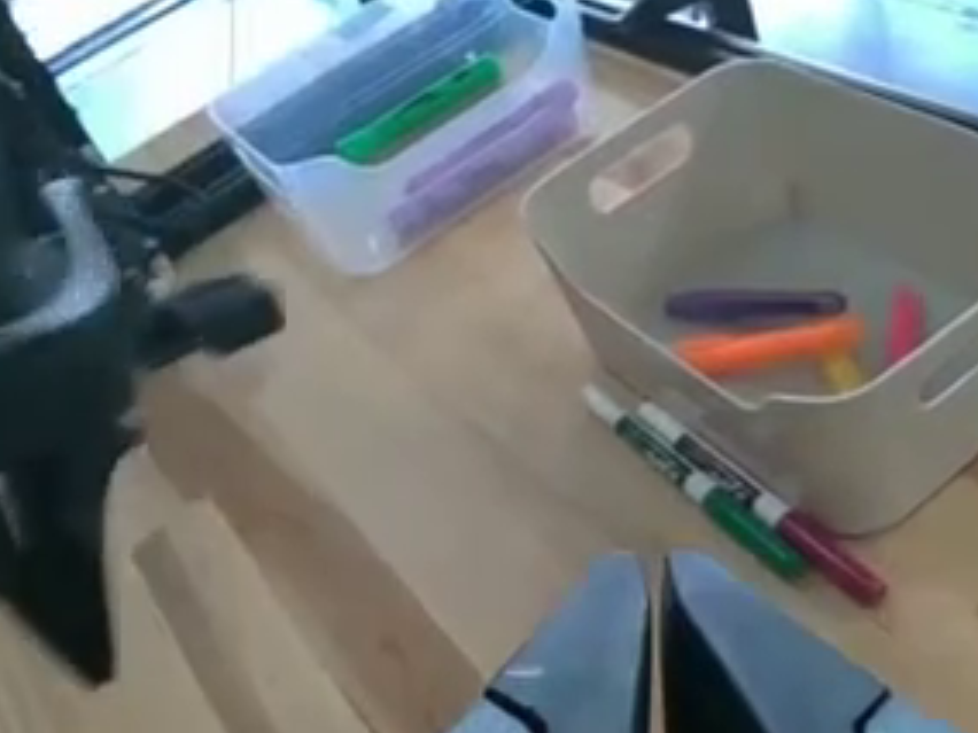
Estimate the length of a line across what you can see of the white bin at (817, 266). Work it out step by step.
Actual size ≈ 18.0 cm
Opposite edges: (712, 501), (870, 93)
Size in pixels = √((870 − 712)² + (501 − 93)²) = 438 px
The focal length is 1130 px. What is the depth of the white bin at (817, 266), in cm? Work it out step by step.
Depth = focal length × actual size ÷ size in pixels = 1130 × 18.0 ÷ 438 = 46.4 cm
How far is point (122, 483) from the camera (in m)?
0.554
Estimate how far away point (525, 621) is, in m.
0.423
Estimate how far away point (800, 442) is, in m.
0.367
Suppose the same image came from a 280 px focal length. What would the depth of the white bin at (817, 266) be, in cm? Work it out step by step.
Depth = focal length × actual size ÷ size in pixels = 280 × 18.0 ÷ 438 = 11.5 cm
